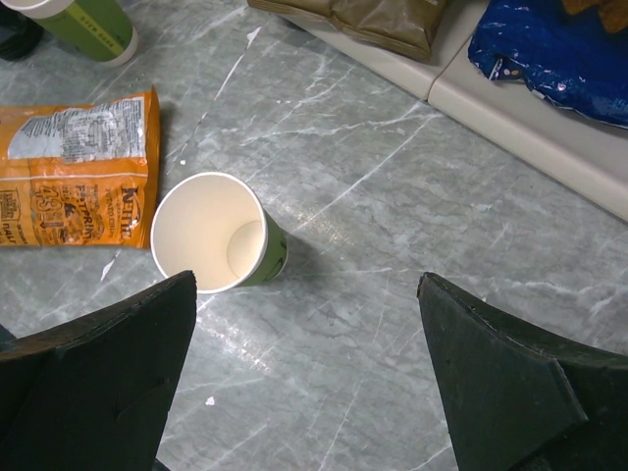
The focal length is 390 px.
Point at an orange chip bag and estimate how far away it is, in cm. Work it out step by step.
Position in the image: (79, 166)
Edge pixels: (79, 105), (79, 244)
Size in pixels = 244 - 105 = 139 px
Actual size ≈ 15.1 cm
Depth = focal length * actual size / size in pixels = 390 * 15.1 / 139 = 42.4 cm
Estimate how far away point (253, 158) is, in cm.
39.9
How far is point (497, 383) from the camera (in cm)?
8.3
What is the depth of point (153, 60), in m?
0.448
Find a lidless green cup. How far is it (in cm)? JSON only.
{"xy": [96, 26], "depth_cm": 40.8}
